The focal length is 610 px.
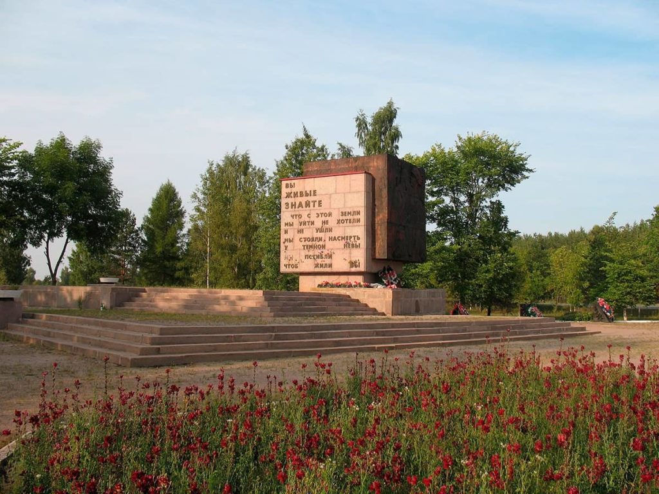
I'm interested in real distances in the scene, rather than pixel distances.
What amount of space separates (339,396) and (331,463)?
2.51 m

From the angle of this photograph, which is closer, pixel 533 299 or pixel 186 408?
pixel 186 408

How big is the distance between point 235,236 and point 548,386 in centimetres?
4067

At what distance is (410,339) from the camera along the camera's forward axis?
16.2 metres

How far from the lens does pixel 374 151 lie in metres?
44.3

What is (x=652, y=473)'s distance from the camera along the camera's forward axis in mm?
4426

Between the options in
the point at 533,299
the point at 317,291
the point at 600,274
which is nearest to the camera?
the point at 317,291

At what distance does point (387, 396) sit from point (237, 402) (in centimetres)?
173

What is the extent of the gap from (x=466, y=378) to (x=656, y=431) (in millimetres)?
2651

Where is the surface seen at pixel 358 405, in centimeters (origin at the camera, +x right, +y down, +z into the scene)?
(32, 175, 677)

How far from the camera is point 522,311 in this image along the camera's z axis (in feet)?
104

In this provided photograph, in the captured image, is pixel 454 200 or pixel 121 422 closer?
pixel 121 422

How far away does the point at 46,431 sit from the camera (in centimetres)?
516

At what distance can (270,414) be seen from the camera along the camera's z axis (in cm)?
607

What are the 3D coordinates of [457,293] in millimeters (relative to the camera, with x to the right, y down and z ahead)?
(8149, 2976, 39031)

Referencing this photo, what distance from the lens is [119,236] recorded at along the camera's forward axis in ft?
190

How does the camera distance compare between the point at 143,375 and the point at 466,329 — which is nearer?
the point at 143,375

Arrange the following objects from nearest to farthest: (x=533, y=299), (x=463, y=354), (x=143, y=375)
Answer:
1. (x=143, y=375)
2. (x=463, y=354)
3. (x=533, y=299)

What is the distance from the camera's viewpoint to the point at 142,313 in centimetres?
1848

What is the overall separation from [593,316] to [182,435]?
110 ft

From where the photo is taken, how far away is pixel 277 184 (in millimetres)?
41000

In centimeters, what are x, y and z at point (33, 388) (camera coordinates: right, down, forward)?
(-427, 205, 884)

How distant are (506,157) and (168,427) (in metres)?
36.1
